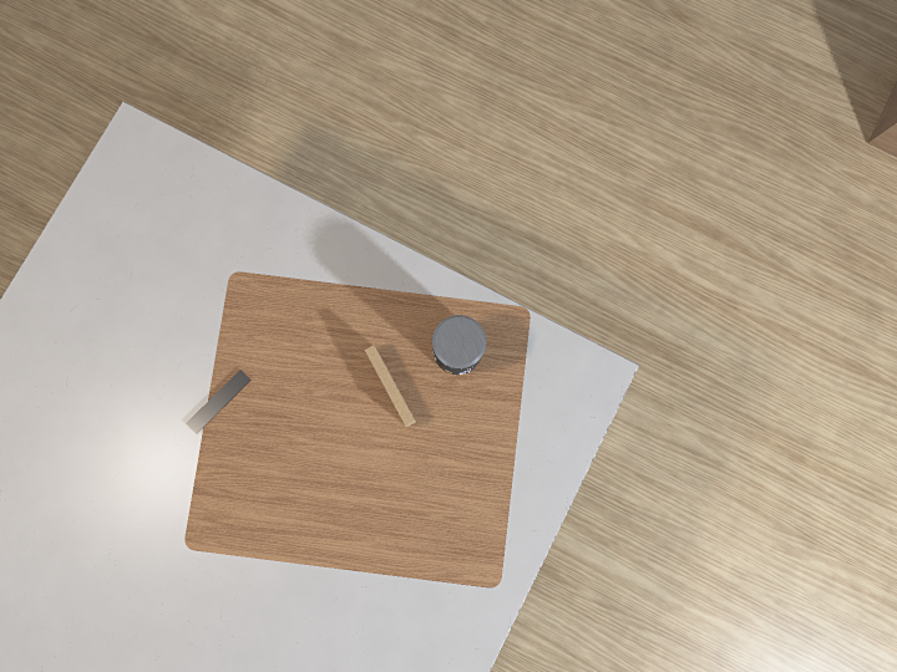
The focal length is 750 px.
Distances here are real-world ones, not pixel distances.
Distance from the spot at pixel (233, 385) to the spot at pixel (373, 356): 218mm
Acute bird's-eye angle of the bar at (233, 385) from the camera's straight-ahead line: 41 degrees
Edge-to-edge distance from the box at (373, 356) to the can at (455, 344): 68mm
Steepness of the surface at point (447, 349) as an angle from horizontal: 0 degrees
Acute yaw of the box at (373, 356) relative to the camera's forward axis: 32 degrees
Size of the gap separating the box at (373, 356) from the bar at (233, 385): 177mm
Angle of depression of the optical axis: 82 degrees
